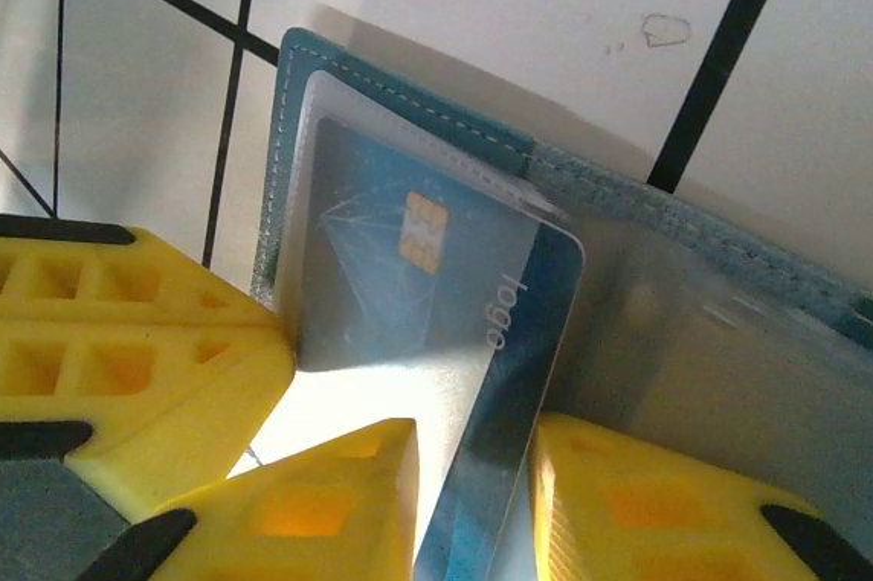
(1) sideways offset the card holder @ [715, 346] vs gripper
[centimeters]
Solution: Approximately 3.1 cm to the right.
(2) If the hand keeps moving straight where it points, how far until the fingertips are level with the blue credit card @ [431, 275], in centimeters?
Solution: About 1.3 cm along the axis.
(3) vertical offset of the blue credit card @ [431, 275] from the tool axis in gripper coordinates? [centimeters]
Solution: Move the gripper 2.3 cm up.
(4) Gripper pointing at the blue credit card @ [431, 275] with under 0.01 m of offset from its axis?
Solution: No
